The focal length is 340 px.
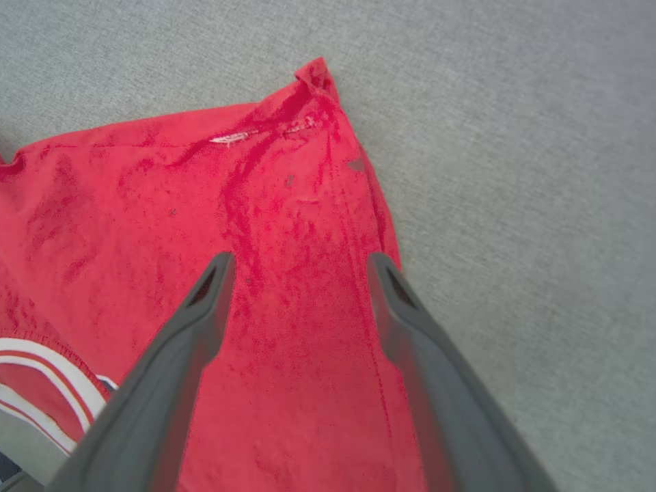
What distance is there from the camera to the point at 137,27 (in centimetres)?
19.5

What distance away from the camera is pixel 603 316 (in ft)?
0.61

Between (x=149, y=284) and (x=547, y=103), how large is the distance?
24.5 cm

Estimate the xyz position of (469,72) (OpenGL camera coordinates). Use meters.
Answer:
(0.079, 0.098, -0.194)

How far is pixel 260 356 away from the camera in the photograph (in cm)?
18.5

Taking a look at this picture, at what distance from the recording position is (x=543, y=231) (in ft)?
0.62

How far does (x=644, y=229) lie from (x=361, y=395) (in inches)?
6.91

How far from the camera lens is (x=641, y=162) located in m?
0.19

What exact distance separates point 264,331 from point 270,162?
9.5cm

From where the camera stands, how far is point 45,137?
0.630 feet

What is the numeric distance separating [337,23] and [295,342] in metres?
0.19

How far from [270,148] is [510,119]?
133 mm

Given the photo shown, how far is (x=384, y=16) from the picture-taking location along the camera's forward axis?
19.6 centimetres

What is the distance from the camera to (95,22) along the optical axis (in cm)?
19.5

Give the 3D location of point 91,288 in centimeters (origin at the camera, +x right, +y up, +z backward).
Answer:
(-13.8, -2.5, -18.2)

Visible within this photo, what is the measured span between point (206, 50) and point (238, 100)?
0.130ft

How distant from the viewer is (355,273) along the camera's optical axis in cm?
18.3

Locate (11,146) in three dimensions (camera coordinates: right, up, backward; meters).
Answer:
(-0.205, 0.065, -0.193)
